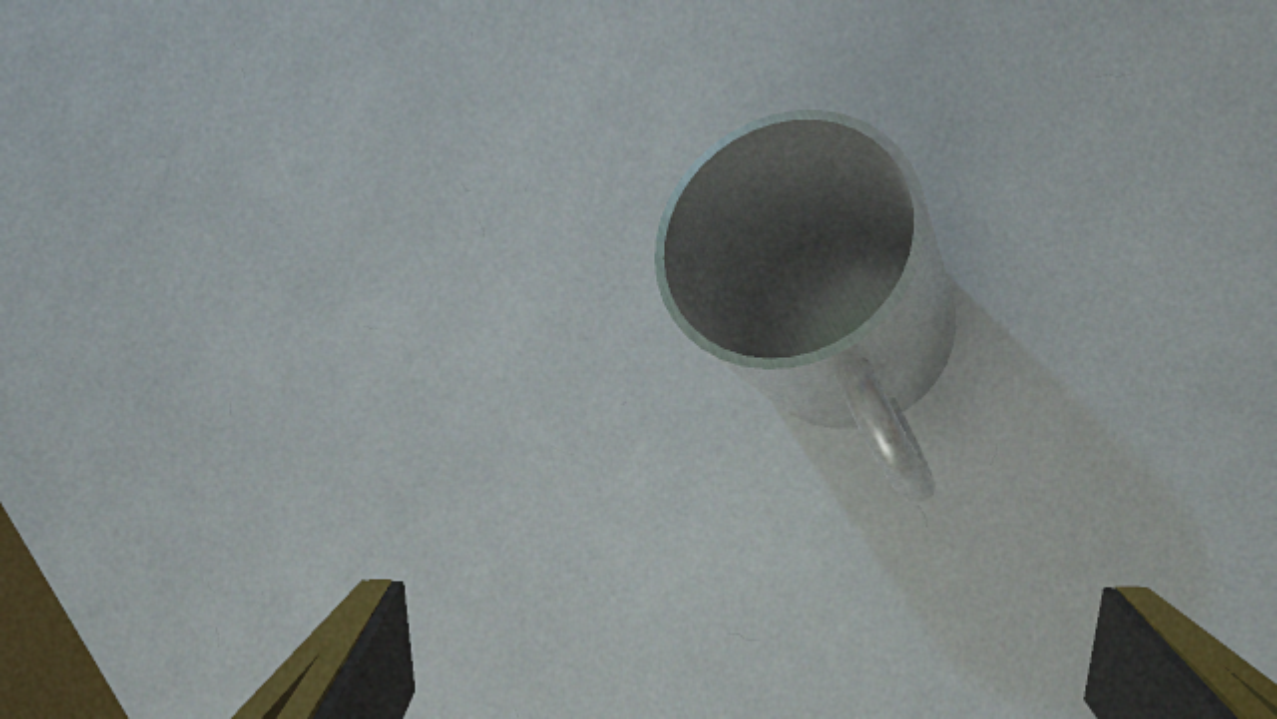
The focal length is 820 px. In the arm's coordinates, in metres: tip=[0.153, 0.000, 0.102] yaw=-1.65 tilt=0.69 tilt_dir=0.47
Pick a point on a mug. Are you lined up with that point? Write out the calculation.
Mug: pixel (811, 274)
Going straight down, the gripper lands at: (927, 616)
Error right in the image ≈ -0.031 m
Error up in the image ≈ 0.122 m
Image right, in the arm's axes = (cos(yaw), sin(yaw)) = (cos(-1.65), sin(-1.65)) = (-0.079, -0.997)
Image up, in the arm's axes = (-sin(yaw), cos(yaw)) = (0.997, -0.079)
Move = error right · image right + error up · image up = -0.031 · (-0.079, -0.997) + 0.122 · (0.997, -0.079) = (0.124, 0.021) m
Goal = tip + move = (0.153, 0.000) + (0.124, 0.021) = (0.277, 0.021) m
Distance to move = √(0.124² + 0.021²) = 0.126 m
Lined up (within 0.02 m)? 0.126 ≥ 0.02, so no
